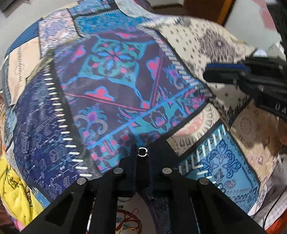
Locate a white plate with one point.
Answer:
(143, 216)

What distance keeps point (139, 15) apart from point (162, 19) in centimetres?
19.5

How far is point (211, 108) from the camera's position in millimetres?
154

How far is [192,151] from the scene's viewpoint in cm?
13.6

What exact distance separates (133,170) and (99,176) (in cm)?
6.8

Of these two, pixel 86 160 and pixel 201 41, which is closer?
pixel 86 160

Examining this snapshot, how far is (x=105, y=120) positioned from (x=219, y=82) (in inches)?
5.58

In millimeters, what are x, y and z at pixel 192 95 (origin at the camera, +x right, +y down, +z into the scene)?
(73, -32, 168)

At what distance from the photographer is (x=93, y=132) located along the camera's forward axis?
5.38 inches

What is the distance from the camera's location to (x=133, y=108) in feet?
0.507

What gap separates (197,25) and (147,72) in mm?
206

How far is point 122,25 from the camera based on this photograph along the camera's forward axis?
329 mm

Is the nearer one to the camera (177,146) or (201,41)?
(177,146)

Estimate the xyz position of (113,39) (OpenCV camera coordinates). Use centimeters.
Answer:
(-5.3, -13.7, 17.6)

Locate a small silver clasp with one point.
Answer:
(142,152)

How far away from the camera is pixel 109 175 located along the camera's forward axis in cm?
7.3

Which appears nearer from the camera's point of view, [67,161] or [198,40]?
[67,161]

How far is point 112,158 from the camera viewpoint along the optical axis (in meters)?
0.129

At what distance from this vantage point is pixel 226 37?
20.1 cm
